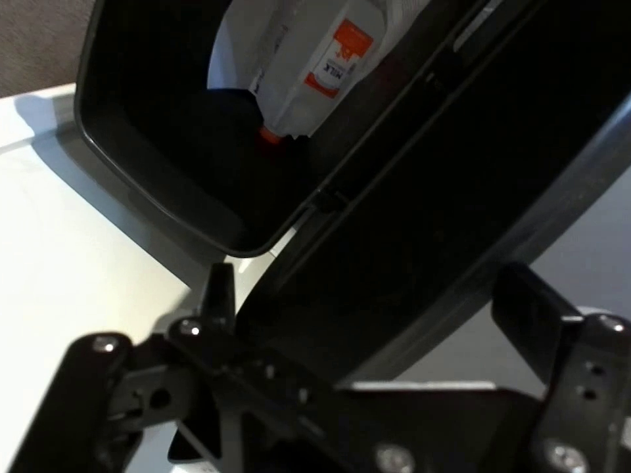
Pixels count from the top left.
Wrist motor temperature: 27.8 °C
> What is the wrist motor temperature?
The wrist motor temperature is 27.8 °C.
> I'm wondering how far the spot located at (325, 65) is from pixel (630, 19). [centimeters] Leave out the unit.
46.9
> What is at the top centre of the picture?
A plastic milk container
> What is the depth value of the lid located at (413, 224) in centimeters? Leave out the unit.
36.8
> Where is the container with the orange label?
It is inside the black bin.
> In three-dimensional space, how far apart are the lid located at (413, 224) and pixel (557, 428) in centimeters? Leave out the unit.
29.4
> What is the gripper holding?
Nothing clearly visible
